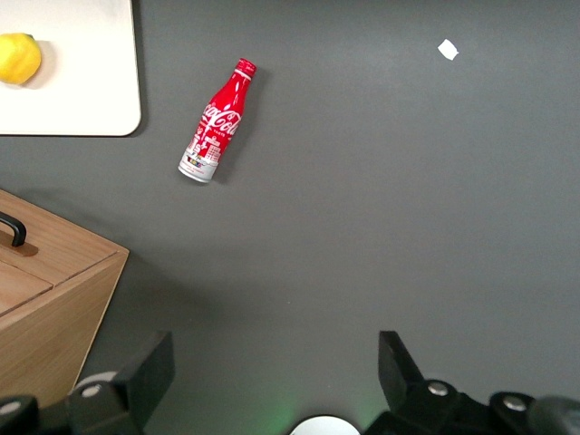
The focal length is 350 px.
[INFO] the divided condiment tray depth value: Not visible
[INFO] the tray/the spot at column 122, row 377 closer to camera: The spot at column 122, row 377
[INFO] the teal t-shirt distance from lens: Not visible
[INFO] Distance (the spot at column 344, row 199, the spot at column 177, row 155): 0.280 m
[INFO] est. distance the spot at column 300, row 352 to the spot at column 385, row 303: 0.177 m
